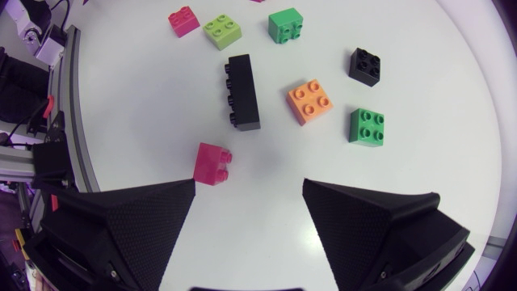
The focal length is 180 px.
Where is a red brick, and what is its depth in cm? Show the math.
Pixel: (212, 162)
Edges: (208, 185), (216, 145)
Size in pixels = sqrt((216 - 208)^2 + (185 - 145)^2) = 41 px
Actual size: about 3.2 cm
Depth = focal length * actual size / size in pixels = 180 * 3.2 / 41 = 14.0 cm
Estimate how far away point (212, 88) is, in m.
0.18
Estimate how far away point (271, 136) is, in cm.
17.2
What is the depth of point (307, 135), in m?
0.17
